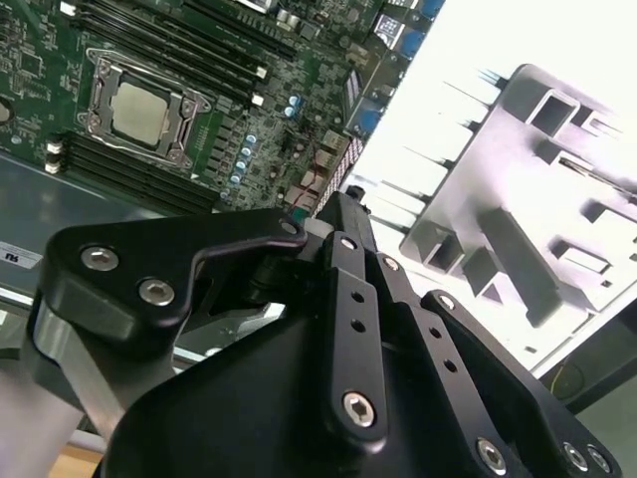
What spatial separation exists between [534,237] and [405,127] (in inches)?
11.26

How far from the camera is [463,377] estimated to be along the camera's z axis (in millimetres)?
84

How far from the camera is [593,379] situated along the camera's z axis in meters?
1.716

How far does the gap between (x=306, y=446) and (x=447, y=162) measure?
1.122 ft

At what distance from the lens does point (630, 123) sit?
33.4cm

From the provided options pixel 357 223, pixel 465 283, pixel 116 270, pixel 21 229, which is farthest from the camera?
pixel 465 283

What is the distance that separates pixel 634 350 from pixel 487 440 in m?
2.046

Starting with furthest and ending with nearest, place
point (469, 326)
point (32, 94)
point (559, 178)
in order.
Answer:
point (559, 178), point (32, 94), point (469, 326)

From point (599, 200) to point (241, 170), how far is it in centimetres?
33.9

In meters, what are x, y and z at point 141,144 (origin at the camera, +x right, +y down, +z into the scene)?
(-0.152, -0.079, 0.341)

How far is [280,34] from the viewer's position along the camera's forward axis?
0.296 m

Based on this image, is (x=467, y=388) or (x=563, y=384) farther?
(x=563, y=384)

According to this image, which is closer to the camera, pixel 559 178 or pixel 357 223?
pixel 357 223

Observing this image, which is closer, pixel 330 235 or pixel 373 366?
pixel 373 366

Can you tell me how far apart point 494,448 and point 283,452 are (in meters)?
0.037

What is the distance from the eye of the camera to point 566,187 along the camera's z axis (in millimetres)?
367

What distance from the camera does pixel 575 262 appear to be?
0.398m

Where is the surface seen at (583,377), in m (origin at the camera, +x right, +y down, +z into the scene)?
(1.169, 0.622, 1.708)

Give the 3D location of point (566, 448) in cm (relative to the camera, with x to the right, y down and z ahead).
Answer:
(5.1, 4.4, 8.0)

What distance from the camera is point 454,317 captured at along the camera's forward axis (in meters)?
0.113

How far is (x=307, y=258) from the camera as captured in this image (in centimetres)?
11.6

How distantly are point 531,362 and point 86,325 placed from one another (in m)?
0.556

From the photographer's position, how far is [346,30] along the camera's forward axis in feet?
0.965
